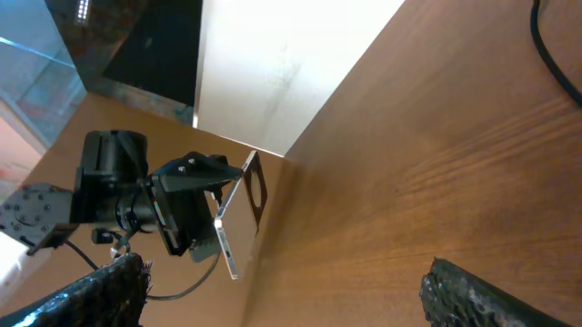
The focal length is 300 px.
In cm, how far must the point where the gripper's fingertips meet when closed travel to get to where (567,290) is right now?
19.2

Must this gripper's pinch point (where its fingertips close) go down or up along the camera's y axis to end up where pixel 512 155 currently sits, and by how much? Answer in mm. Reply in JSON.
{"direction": "up", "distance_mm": 40}

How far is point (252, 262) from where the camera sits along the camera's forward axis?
100.3 centimetres

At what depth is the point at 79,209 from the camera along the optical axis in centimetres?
33.8

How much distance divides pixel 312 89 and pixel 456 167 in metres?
0.57

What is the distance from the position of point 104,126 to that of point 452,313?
3.911ft

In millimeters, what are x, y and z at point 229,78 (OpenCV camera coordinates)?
(-170, -243, 854)

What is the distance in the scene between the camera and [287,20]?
651 millimetres

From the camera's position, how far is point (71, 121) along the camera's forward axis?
1013 millimetres

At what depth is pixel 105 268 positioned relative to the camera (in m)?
0.08

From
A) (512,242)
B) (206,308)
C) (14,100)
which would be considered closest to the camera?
(512,242)

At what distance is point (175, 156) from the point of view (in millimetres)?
1060

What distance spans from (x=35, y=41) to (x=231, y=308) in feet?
4.28

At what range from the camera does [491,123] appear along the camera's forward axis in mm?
272

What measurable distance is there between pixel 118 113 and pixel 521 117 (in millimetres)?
1165

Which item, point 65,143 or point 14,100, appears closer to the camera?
point 65,143

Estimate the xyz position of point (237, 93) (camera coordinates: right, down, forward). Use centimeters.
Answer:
(-15.5, -21.2, 90.3)

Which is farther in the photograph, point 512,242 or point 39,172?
point 39,172

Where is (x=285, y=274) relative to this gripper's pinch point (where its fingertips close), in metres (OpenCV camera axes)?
(-0.005, 0.219, 0.570)

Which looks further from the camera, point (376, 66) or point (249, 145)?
point (249, 145)

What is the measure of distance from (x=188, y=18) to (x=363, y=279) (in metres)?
0.69

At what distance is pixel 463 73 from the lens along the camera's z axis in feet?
1.10

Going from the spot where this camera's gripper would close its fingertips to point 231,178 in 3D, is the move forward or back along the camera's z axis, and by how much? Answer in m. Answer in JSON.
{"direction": "forward", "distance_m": 0.208}

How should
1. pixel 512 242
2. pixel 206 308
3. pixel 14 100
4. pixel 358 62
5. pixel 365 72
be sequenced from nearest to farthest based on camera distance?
pixel 512 242, pixel 365 72, pixel 358 62, pixel 206 308, pixel 14 100

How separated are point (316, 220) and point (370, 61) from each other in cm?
35.9

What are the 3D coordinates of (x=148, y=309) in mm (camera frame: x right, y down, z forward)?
(-409, 430, 857)

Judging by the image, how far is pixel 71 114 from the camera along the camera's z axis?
40.25 inches
